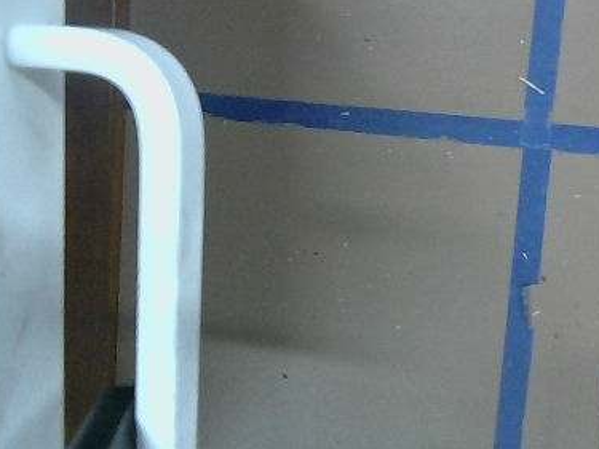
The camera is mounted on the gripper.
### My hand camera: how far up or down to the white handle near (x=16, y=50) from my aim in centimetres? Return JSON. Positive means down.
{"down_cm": -7.4}

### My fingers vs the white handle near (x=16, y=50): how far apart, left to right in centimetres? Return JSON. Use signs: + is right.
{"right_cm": -6.6}

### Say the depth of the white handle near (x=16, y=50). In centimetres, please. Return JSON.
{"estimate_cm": 13.3}

